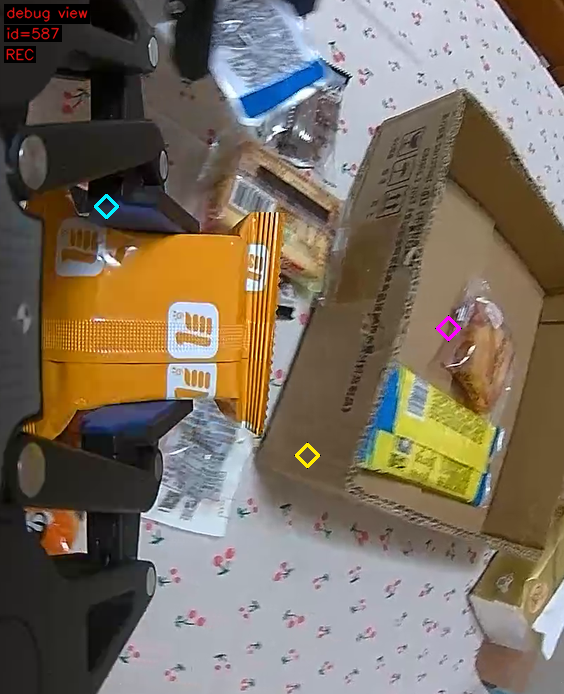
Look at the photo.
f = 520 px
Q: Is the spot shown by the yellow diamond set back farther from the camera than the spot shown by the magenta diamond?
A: No.
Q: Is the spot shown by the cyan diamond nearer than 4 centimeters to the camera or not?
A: No.
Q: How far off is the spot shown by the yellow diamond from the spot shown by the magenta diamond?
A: 16.6 centimeters.
